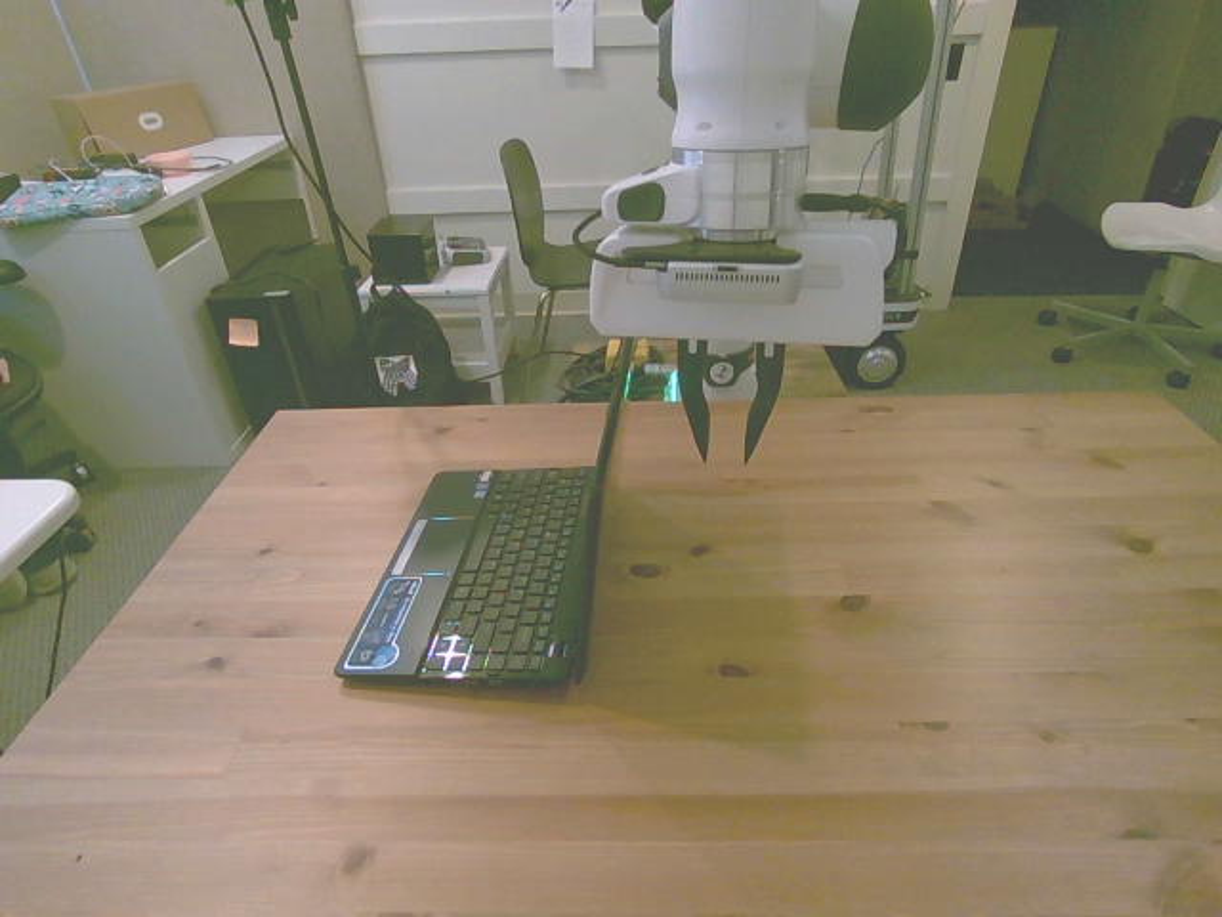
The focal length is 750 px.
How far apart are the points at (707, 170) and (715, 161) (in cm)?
0.7
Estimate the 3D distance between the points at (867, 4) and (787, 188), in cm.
13.6
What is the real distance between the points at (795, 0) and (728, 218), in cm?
11.8
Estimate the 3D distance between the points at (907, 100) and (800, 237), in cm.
13.0
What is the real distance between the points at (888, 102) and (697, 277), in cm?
16.9
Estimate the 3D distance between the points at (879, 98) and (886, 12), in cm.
4.9
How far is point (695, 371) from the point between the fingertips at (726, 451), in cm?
7.4
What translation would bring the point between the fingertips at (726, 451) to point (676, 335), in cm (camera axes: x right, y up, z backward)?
-4.2, 8.2, 4.6
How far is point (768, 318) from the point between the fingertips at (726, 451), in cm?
11.7
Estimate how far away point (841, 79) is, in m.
0.490
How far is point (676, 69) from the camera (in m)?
0.447
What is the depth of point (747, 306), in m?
0.506
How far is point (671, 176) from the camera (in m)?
0.467
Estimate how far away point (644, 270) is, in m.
0.512
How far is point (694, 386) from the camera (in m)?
0.549
